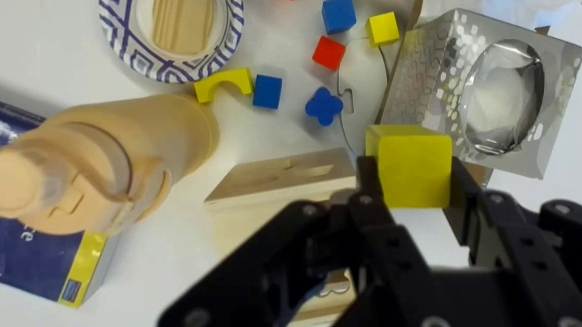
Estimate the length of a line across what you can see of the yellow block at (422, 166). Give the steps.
True size ~ 3.0 cm
Endpoints: (378, 166), (451, 166)
Size in the image = 451 - 378 = 73 px
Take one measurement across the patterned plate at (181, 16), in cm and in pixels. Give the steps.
True size ~ 14.5 cm
Endpoints: (99, 16), (242, 16)
Size in the image = 242 - 99 = 143 px
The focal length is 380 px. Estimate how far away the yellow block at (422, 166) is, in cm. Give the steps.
Distance = focal length * true size / size in the image = 380 * 3.0 / 73 = 15.6 cm
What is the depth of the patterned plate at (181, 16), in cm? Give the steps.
Distance = focal length * true size / size in the image = 380 * 14.5 / 143 = 38.5 cm
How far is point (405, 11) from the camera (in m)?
0.47
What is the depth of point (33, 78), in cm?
43.8
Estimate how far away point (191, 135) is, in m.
0.36
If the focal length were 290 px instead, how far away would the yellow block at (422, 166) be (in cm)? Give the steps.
Distance = focal length * true size / size in the image = 290 * 3.0 / 73 = 11.9 cm
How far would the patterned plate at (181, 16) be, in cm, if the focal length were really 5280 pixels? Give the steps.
Distance = focal length * true size / size in the image = 5280 * 14.5 / 143 = 535.4 cm
